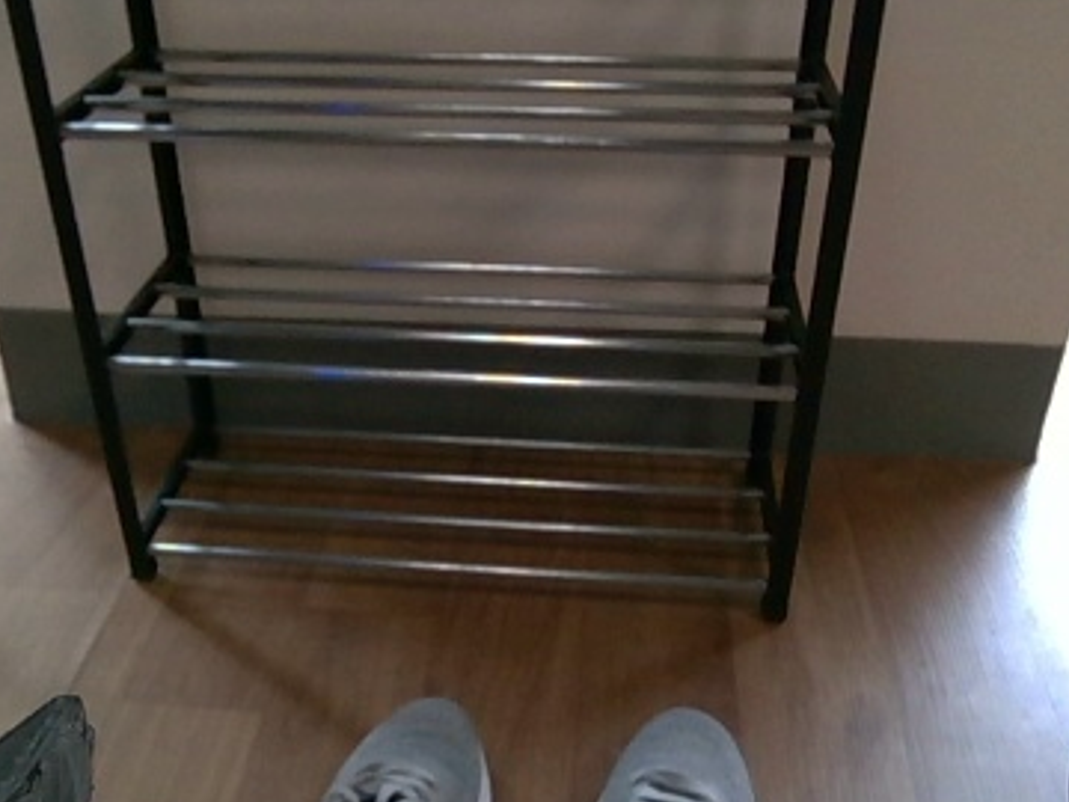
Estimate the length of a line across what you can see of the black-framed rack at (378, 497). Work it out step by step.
Real span ≈ 52.5 cm
Edge pixels: (46, 184), (853, 184)
Span in pixels = 853 - 46 = 807 px
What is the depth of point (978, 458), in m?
1.083
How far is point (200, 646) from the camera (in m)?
0.866
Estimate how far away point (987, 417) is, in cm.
108.5
